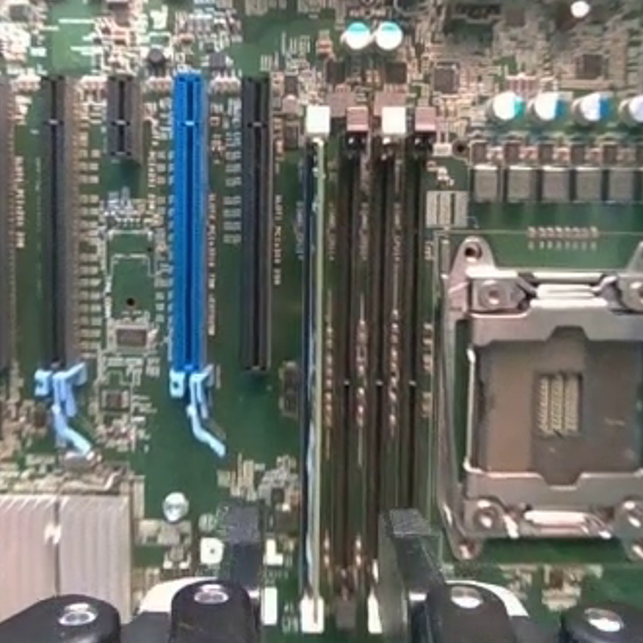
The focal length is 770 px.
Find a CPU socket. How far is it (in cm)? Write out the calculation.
Pixel: (554, 451)
Opposite edges: (553, 538), (558, 271)
Apparent span = sqrt((558 - 553)^2 + (538 - 271)^2) = 267 px
True span ≈ 8.5 cm
Depth = focal length * true span / apparent span = 770 * 8.5 / 267 = 24.5 cm
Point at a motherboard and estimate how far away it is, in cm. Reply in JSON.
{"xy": [320, 230], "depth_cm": 23.4}
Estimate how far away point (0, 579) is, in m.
0.24
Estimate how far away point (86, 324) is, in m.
0.25
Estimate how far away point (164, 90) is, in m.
0.24
